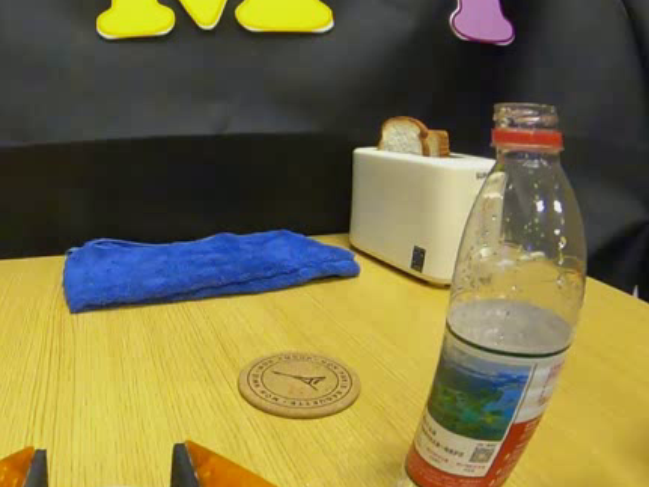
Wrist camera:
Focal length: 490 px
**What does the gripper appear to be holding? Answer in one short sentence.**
The gripper does not appear to be holding anything.

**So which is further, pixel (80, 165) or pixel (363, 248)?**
The farther one is pixel (363, 248).

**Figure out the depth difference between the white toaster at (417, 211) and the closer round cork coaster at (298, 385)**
Something like 241 mm.

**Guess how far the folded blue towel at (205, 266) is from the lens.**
About 537 mm from the camera.

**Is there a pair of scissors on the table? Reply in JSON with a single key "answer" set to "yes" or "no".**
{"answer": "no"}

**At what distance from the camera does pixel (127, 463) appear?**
I'd estimate 229 mm.

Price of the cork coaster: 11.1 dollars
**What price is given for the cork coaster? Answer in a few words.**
11.1 dollars

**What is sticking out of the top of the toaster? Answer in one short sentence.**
Bread is sticking out of the top of the toaster.

